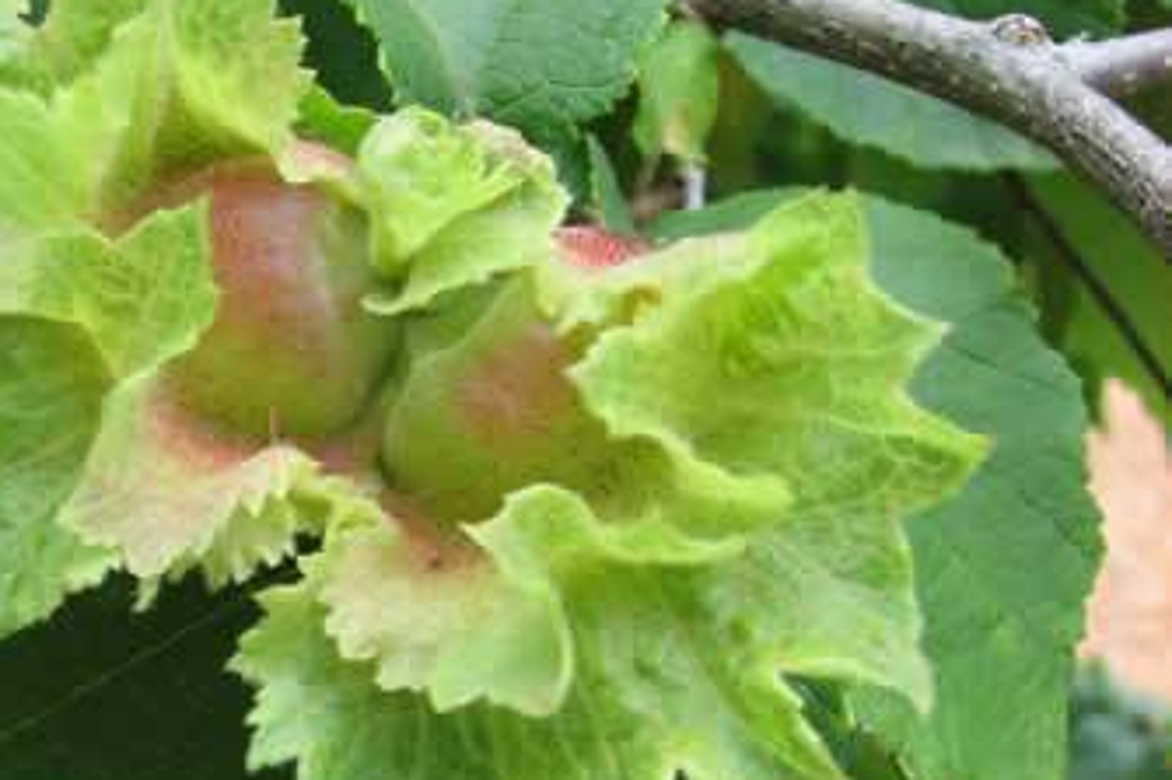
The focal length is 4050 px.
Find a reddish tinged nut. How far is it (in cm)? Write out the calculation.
Pixel: (502, 403)
Edge pixels: (428, 508), (617, 236)
Span in the image = √((617 − 428)² + (508 − 236)²) = 331 px
Actual span ≈ 2.0 cm
Distance from the camera = focal length × actual span ÷ span in the image = 4050 × 2.0 ÷ 331 = 24.5 cm
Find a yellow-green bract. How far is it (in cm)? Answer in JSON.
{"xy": [358, 417], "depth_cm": 25.0}
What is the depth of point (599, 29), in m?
0.303
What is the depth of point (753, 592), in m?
0.233
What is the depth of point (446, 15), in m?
0.305
